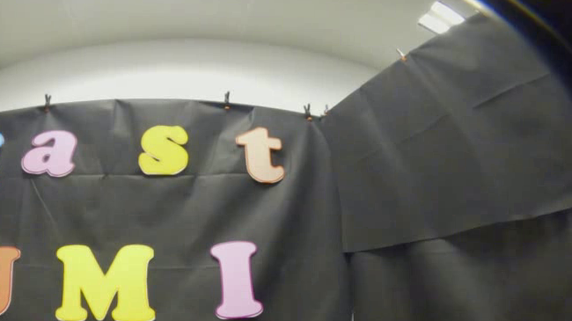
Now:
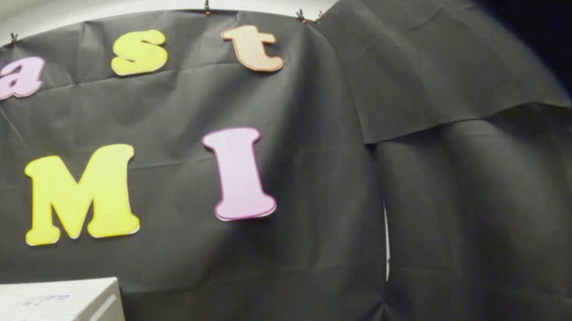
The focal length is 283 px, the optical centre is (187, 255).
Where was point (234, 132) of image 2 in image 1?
[236, 245]
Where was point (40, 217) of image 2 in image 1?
[69, 298]
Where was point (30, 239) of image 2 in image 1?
[59, 315]
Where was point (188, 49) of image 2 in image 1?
[206, 152]
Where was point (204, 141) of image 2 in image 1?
[211, 251]
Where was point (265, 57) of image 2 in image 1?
[270, 167]
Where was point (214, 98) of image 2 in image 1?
[223, 208]
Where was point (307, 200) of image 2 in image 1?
[290, 298]
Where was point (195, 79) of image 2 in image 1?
[209, 187]
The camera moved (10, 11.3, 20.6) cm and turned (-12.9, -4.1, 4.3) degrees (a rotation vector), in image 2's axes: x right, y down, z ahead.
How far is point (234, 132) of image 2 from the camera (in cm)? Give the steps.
In image 1: (236, 245)
Lens distortion: too large to triangulate
Depth by eye ≈ 72.1 cm
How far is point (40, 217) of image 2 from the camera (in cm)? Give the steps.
In image 1: (69, 298)
Lens distortion: too large to triangulate
Depth by eye ≈ 75.9 cm
